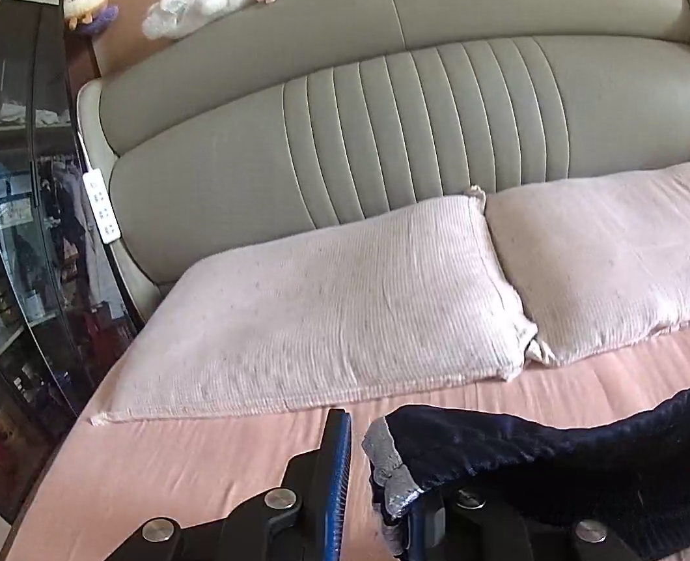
Using depth, how far is the pink bed sheet near x=183, y=490 from the grey padded headboard near x=411, y=131? Round it.
About 0.70 m apart.
Estimate depth: the surface at x=122, y=183. Round it.
I'd say 0.84 m.
how far away is the surface at x=172, y=449 from the camera in this shot
Round it.
Close to 0.50 m.
Hey, which is nearer the camera, the surface at x=49, y=313 or the grey padded headboard near x=411, y=131?
The grey padded headboard near x=411, y=131 is nearer the lens.
What's the camera depth reading for the pink bed sheet near x=183, y=490? Round it.
It's about 0.43 m away.
does the surface at x=191, y=167 exceed 0.41 m in distance from the camera
(yes/no)
yes
